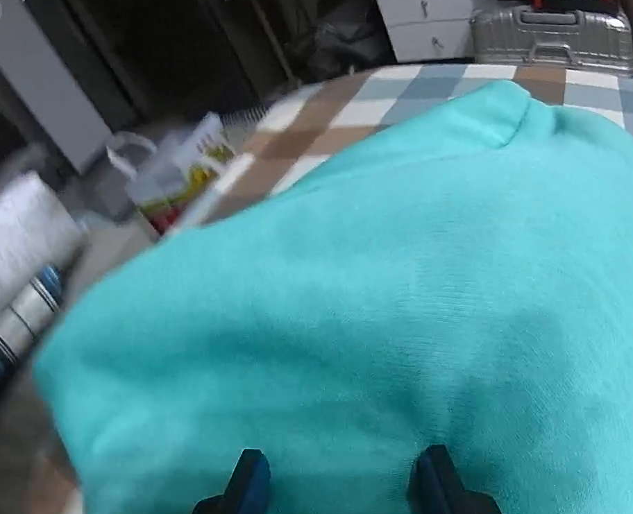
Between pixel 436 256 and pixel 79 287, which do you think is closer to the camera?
pixel 436 256

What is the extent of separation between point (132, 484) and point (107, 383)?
0.122 feet

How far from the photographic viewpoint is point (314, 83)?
1802 mm

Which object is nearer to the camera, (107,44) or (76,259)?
(76,259)

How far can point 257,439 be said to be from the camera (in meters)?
0.118

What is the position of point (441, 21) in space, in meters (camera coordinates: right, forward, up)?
(0.398, 1.267, 0.830)

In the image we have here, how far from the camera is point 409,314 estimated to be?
0.117 meters

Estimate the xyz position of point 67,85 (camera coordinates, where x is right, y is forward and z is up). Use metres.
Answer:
(-1.560, 2.248, 1.172)

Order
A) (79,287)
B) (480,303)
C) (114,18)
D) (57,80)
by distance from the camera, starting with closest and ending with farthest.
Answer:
(480,303) → (79,287) → (114,18) → (57,80)

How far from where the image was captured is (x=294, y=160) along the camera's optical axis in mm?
431

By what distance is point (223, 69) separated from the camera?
1.795 metres

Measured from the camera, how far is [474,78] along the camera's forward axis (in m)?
0.455

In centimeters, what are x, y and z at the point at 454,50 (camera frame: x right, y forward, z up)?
(45.8, 133.3, 74.8)

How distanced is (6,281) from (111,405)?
0.244 m

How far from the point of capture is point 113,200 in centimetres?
182.7

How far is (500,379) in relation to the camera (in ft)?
0.337

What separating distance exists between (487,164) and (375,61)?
1.635m

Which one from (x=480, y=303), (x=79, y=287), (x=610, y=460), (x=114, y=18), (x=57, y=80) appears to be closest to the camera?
(x=610, y=460)

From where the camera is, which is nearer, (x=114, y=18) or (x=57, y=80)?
(x=114, y=18)

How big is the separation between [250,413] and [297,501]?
3.2 centimetres

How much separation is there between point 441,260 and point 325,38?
1707 mm

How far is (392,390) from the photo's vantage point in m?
0.113

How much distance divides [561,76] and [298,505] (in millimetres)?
505
